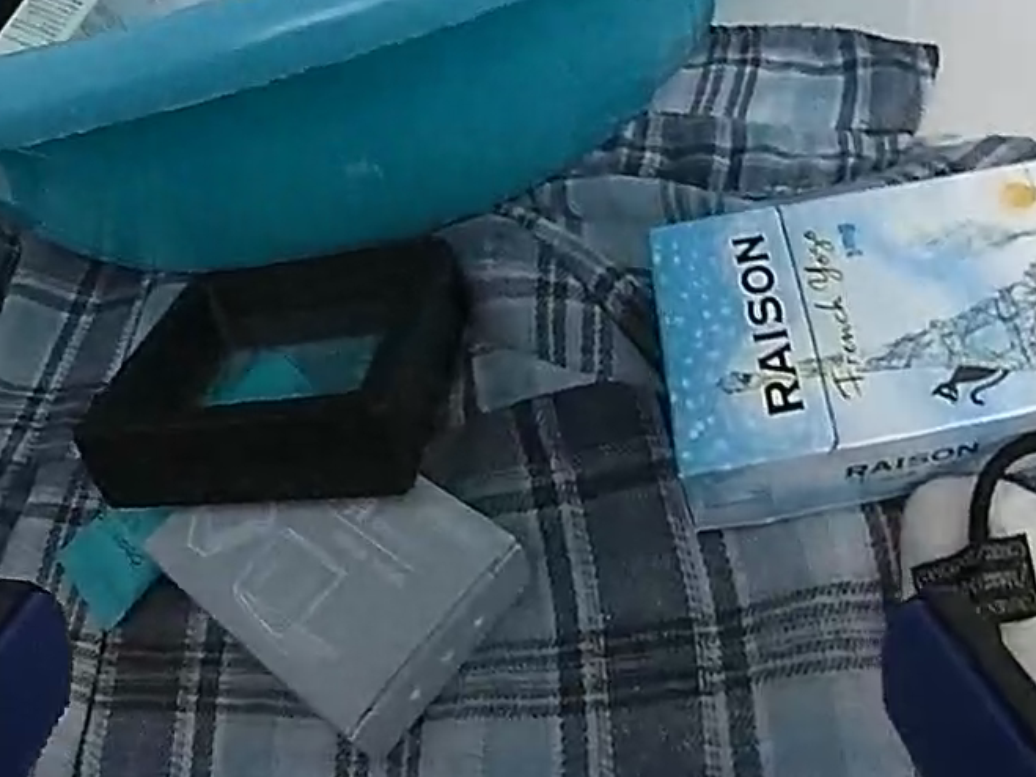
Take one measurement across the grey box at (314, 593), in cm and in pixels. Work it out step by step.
Physical size ≈ 4.0 cm
Edges: (257, 657), (401, 497)
Size in the image = sqrt((401 - 257)^2 + (657 - 497)^2) = 215 px
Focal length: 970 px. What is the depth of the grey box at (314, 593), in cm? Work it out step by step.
Distance from the camera = focal length * physical size / size in the image = 970 * 4.0 / 215 = 18.0 cm
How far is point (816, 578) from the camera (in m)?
0.158
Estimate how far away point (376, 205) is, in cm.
21.5
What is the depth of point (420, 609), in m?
0.162
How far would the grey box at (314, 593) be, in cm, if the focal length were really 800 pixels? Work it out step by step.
Distance from the camera = focal length * physical size / size in the image = 800 * 4.0 / 215 = 14.9 cm
